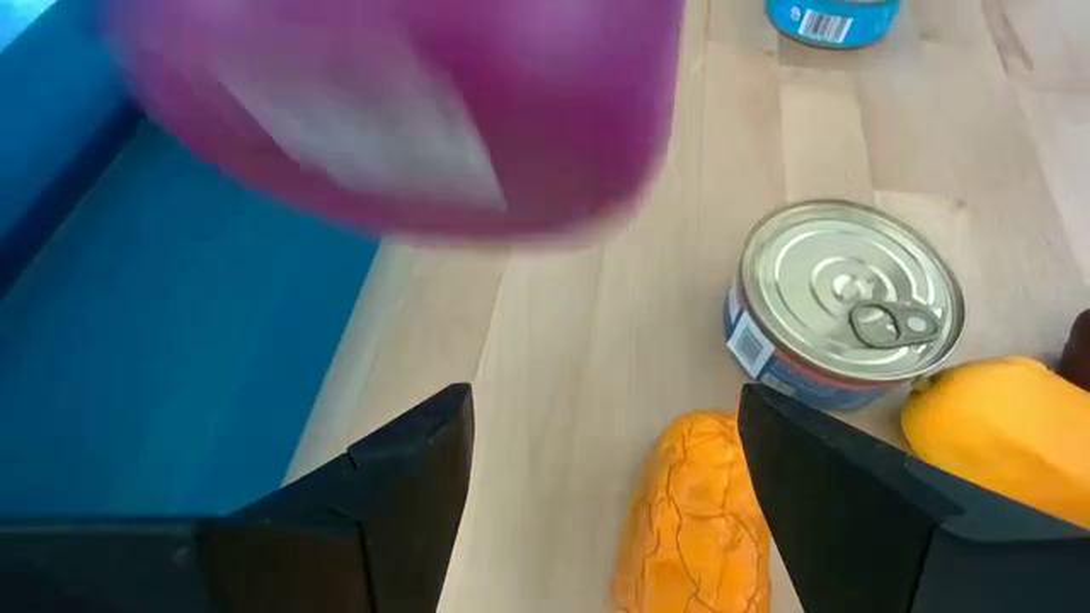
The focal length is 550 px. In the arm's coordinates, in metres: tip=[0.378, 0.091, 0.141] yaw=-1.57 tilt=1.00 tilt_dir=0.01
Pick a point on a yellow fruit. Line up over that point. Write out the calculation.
Yellow fruit: pixel (997, 426)
Going straight down, the gripper lands at: (581, 563)
Gap right in the image ≈ 0.147 m
Gap up in the image ≈ 0.034 m
Image right, in the arm's axes = (cos(yaw), sin(yaw)) = (cos(-1.57), sin(-1.57)) = (0.001, -1.000)
Image up, in the arm's axes = (-sin(yaw), cos(yaw)) = (1.000, 0.001)
Move = gap right × image right + gap up × image up = 0.147 × (0.001, -1.000) + 0.034 × (1.000, 0.001) = (0.034, -0.147) m
New position = tip + move = (0.378, 0.091) + (0.034, -0.147) = (0.412, -0.056) m
Length of the move = √(0.034² + (-0.147)²) = 0.151 m
Lined up already (within 0.02 m)? 0.151 ≥ 0.02, so no
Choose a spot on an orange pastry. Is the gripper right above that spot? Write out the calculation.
Orange pastry: pixel (690, 511)
Going straight down, the gripper lands at: (581, 563)
Gap right in the image ≈ 0.033 m
Gap up in the image ≈ 0.004 m
Image right, in the arm's axes = (cos(yaw), sin(yaw)) = (cos(-1.57), sin(-1.57)) = (0.001, -1.000)
Image up, in the arm's axes = (-sin(yaw), cos(yaw)) = (1.000, 0.001)
Move = gap right × image right + gap up × image up = 0.033 × (0.001, -1.000) + 0.004 × (1.000, 0.001) = (0.004, -0.033) m
New position = tip + move = (0.378, 0.091) + (0.004, -0.033) = (0.382, 0.058) m
Length of the move = √(0.004² + (-0.033)²) = 0.033 m
Lined up (within 0.02 m)? 0.033 ≥ 0.02, so no
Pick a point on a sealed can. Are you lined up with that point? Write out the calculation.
Sealed can: pixel (843, 307)
Going straight down, the gripper lands at: (581, 563)
Gap right in the image ≈ 0.107 m
Gap up in the image ≈ 0.085 m
Image right, in the arm's axes = (cos(yaw), sin(yaw)) = (cos(-1.57), sin(-1.57)) = (0.001, -1.000)
Image up, in the arm's axes = (-sin(yaw), cos(yaw)) = (1.000, 0.001)
Move = gap right × image right + gap up × image up = 0.107 × (0.001, -1.000) + 0.085 × (1.000, 0.001) = (0.085, -0.107) m
New position = tip + move = (0.378, 0.091) + (0.085, -0.107) = (0.463, -0.016) m
Length of the move = √(0.085² + (-0.107)²) = 0.137 m
Lined up (within 0.02 m)? 0.137 ≥ 0.02, so no
